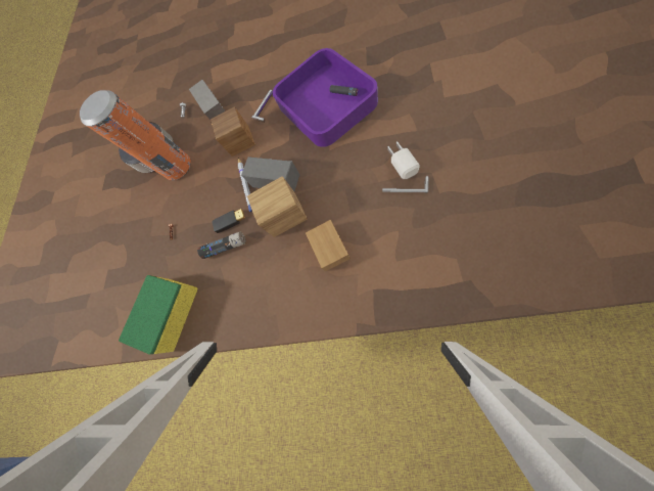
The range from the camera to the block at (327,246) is 30.8 centimetres.
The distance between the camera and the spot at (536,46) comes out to 34.4 centimetres.
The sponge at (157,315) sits 31.5 centimetres from the camera.
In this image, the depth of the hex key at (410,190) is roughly 32.1 centimetres.
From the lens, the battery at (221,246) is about 34.7 centimetres away.
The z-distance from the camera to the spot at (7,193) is 182.6 centimetres.
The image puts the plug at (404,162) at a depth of 31.6 centimetres.
